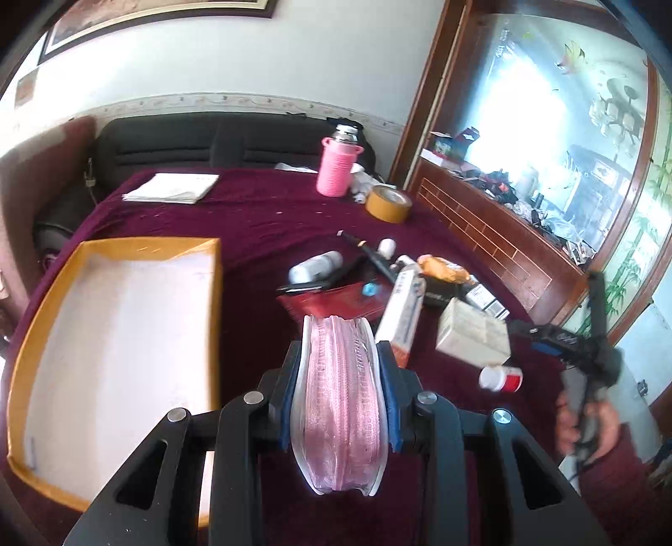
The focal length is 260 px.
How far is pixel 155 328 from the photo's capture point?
0.221m

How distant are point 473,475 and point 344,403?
230 mm

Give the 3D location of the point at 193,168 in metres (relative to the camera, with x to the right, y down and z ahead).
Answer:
(-0.397, -0.321, 0.581)

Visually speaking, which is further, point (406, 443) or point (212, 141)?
point (212, 141)

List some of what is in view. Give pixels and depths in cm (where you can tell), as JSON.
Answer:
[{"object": "beige box", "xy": [473, 336], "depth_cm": 28.5}, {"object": "white pill bottle", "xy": [502, 377], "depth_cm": 25.7}, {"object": "pink zip pouch", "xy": [338, 403], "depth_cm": 8.2}, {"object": "long white carton", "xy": [401, 313], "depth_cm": 29.7}, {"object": "worktop", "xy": [261, 219], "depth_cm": 45.5}, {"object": "open tray", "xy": [114, 336]}]

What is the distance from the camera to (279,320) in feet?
0.947

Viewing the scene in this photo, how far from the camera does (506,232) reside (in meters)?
0.914

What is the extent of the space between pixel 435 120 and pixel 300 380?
5.520ft

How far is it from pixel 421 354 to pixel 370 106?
184.6cm

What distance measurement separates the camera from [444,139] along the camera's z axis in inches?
45.24

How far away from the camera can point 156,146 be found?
3.328 feet

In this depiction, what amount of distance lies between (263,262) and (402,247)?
283 millimetres

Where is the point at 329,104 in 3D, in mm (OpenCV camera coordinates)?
(-55, -1222, 1444)

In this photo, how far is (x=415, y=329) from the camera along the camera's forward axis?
304mm

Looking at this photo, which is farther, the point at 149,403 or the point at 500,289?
the point at 500,289

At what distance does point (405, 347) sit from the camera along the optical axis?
0.924 feet

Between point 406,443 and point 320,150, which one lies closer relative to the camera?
point 406,443

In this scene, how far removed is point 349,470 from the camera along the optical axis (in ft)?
0.238
